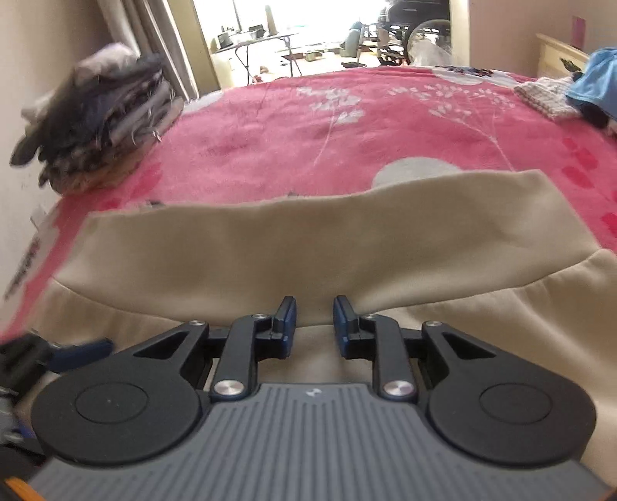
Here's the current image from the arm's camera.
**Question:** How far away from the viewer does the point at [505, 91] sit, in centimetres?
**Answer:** about 41.2 centimetres

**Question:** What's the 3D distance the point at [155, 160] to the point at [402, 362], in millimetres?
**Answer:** about 460 millimetres

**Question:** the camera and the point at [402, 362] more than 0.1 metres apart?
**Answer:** nope

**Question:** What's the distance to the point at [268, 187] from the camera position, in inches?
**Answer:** about 11.5 inches

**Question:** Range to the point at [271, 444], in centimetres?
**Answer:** about 4.2 centimetres

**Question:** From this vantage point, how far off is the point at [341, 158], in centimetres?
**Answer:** about 30.9 centimetres

